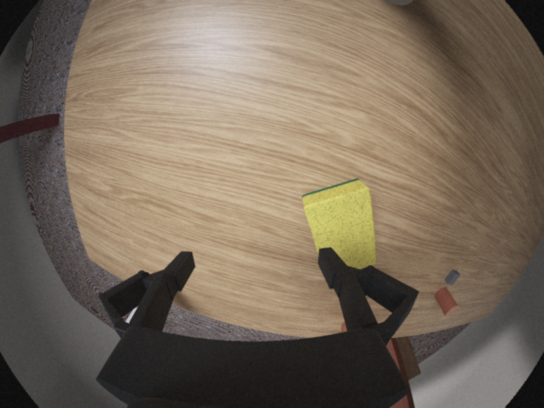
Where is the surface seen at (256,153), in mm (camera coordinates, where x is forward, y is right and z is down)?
(213, -18, -57)

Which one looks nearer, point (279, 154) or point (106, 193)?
point (279, 154)

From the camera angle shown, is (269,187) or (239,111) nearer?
(239,111)

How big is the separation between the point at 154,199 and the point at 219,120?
0.503 ft

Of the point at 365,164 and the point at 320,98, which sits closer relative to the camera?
the point at 320,98

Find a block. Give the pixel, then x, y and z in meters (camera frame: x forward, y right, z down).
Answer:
[452, 277], at (0.259, 0.382, 0.156)

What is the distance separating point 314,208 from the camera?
19.6 centimetres

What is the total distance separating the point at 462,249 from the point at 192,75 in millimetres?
541

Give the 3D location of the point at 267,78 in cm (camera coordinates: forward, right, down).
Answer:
(17.7, -0.5, -13.4)

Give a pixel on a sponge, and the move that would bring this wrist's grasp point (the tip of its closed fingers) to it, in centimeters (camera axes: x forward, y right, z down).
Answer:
(343, 221), offset (6.6, 9.1, -2.1)

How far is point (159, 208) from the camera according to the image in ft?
0.836

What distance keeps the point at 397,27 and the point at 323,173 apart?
0.222 m

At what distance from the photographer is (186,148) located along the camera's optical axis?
21.5 centimetres

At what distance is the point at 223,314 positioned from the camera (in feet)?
1.151

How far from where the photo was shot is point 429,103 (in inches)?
6.38

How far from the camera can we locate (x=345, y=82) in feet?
0.559

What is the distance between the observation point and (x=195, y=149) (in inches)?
8.46

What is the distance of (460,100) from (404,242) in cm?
23.7

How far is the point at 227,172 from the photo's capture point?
22.5 cm

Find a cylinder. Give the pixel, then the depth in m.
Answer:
[446,301], 0.258 m
